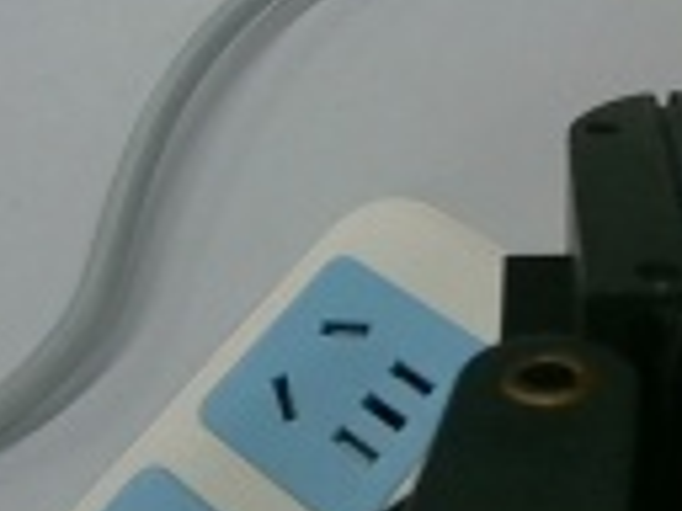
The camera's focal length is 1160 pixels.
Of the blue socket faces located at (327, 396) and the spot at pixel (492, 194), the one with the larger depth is the spot at pixel (492, 194).
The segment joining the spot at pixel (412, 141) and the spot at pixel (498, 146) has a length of 18 mm.
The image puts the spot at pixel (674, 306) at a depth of 80 mm.
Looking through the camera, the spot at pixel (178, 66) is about 256 mm away.
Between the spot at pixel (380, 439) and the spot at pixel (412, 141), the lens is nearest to the spot at pixel (380, 439).
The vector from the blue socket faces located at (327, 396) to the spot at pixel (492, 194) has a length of 65 mm.
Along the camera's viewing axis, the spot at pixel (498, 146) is 233 mm out.
